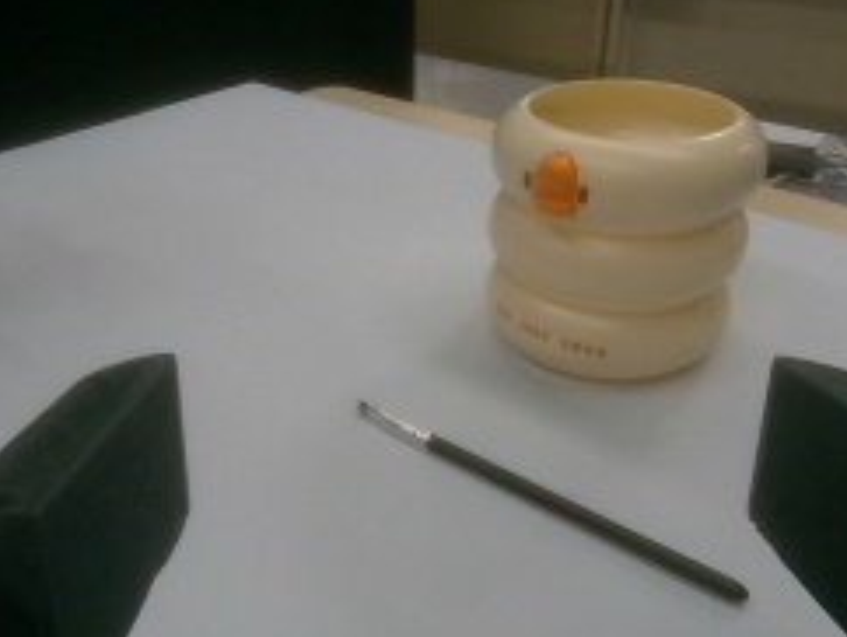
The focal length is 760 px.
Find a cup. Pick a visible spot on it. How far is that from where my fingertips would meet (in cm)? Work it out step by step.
Where the fingertips would meet: at (457, 387), depth ≈ 11.2 cm
Cup: at (624, 225), depth ≈ 26.8 cm
Ahead = object depth − fingertip depth = 26.8 − 11.2 = 15.6 cm
Right of the fingertips ≈ 7.1 cm
Down from the fingertips ≈ -4.8 cm
Distance = √(ahead² + right² + down²) = √(15.6² + 7.1² + (-4.8)²) = 17.8 cm
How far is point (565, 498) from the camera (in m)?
0.255
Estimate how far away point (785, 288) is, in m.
0.375
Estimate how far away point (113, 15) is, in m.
0.956
